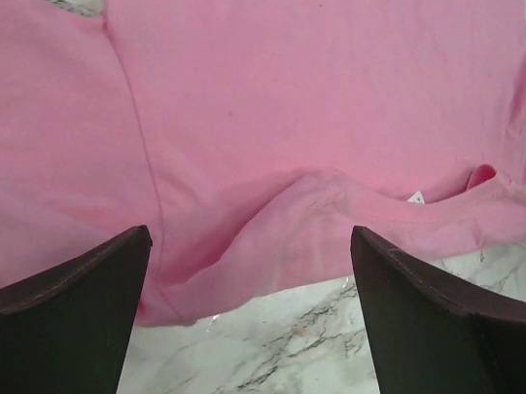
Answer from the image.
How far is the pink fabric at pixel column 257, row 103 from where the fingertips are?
The pink fabric at pixel column 257, row 103 is 137 millimetres away.
